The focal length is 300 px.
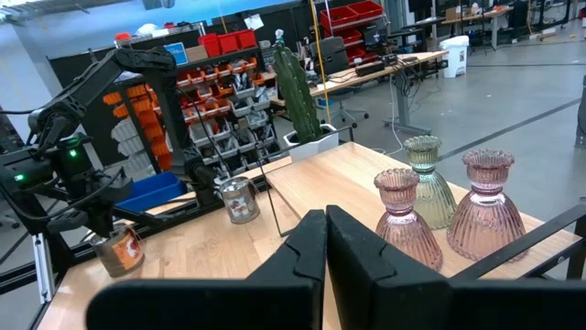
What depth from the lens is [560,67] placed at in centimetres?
379.2

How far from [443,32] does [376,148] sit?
3.160 meters

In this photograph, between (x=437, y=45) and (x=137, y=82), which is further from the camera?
(x=437, y=45)

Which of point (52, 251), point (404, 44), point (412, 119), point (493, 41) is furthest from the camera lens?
point (493, 41)

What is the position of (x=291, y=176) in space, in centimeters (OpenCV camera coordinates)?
(-0.6, 1.7, 54.0)

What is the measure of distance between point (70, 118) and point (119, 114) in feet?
7.966

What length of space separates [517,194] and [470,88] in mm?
2564

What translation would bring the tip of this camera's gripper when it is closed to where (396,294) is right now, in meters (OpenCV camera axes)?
(0.006, 0.002, -0.061)

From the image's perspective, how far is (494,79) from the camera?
4009mm

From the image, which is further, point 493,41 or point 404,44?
point 493,41

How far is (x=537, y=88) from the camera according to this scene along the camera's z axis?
3.337m

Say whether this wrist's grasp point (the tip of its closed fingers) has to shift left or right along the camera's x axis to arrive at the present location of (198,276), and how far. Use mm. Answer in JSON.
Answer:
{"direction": "left", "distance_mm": 198}

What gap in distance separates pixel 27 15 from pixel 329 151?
5.198 metres

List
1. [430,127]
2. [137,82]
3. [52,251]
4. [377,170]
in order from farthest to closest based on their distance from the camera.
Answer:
1. [430,127]
2. [137,82]
3. [52,251]
4. [377,170]

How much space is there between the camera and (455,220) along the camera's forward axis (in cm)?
29.7

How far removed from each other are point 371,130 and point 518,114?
1393 millimetres

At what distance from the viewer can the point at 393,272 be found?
60mm

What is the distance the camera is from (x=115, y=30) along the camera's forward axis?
426.7cm

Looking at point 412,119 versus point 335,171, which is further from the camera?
point 412,119

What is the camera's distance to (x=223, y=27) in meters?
4.372

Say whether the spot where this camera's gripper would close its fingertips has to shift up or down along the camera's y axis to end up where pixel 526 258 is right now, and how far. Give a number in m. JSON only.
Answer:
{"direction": "down", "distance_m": 0.066}

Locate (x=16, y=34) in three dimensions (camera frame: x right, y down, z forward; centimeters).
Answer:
(-361.4, -172.0, 386.1)

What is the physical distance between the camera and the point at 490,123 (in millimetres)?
2823

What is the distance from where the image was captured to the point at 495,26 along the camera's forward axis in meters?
4.658

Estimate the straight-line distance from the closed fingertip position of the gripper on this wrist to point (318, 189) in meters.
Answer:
0.366

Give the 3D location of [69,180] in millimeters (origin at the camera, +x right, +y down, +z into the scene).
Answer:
(-417, 24, 547)

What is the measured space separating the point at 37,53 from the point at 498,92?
232.69 inches
